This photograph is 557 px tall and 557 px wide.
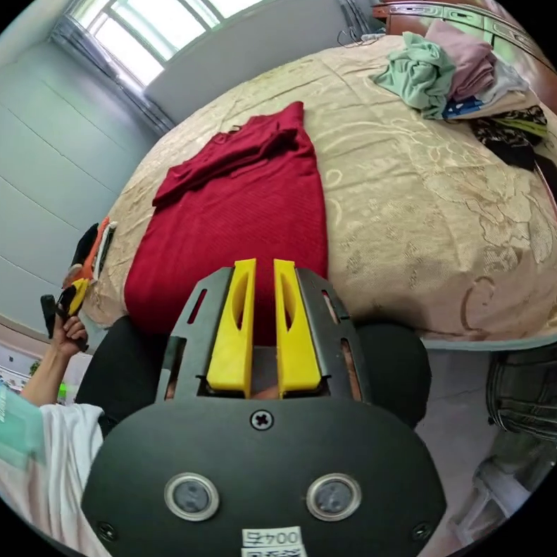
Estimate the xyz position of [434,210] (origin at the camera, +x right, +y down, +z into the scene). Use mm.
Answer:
(207, -86, 203)

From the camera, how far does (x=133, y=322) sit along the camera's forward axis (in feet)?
1.496

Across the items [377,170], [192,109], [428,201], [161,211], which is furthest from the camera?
[192,109]

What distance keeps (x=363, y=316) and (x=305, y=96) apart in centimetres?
71.1

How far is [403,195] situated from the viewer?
232 millimetres

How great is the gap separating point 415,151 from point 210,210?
43.0 cm

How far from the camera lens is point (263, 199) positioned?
0.343 m

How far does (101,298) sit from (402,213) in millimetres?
946

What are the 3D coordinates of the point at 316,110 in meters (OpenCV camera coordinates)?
(0.116, -0.473, 0.429)

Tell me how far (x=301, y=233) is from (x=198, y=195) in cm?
36.0

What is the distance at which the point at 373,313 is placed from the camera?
0.222m

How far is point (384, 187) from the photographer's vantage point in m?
0.252

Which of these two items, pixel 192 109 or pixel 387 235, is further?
pixel 192 109

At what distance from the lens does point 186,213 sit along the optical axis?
45.7 cm

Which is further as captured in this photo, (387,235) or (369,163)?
(369,163)

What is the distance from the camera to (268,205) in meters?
0.329

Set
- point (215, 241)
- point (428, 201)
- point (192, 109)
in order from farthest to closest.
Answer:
point (192, 109) → point (215, 241) → point (428, 201)

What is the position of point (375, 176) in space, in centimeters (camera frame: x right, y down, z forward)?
(15.8, -16.1, 26.8)

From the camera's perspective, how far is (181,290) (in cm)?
34.5

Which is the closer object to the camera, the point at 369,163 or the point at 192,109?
the point at 369,163

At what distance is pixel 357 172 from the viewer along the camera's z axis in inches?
11.34

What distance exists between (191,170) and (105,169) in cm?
192.0

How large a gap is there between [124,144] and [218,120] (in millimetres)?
1803
